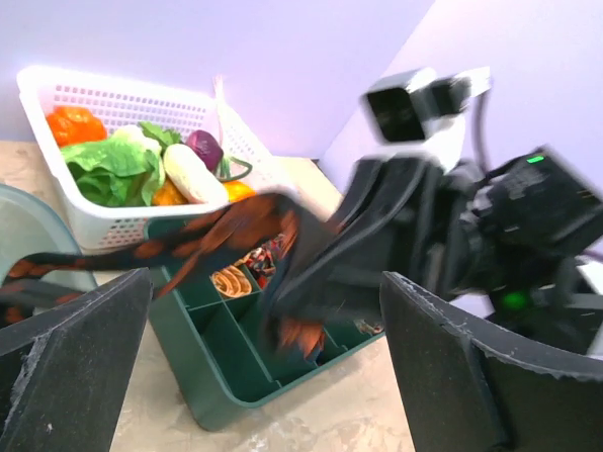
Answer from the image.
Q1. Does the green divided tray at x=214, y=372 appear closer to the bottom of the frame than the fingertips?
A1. yes

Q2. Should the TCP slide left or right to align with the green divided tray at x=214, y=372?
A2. left

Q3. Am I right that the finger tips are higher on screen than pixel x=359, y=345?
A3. yes

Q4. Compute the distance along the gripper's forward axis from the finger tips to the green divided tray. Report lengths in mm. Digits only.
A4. 50

